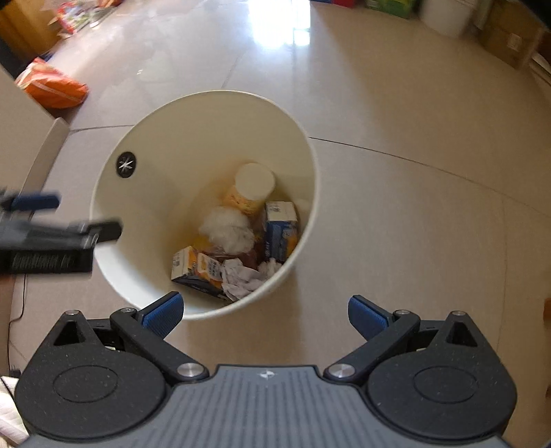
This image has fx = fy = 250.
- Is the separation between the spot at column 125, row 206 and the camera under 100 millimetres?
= No.
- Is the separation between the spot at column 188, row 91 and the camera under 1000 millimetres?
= Yes.
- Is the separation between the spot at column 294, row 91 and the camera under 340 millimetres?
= No.
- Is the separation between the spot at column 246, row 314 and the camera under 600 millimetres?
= Yes.
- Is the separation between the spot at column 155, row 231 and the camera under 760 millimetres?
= Yes.
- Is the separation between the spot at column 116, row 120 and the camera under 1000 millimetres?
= Yes.
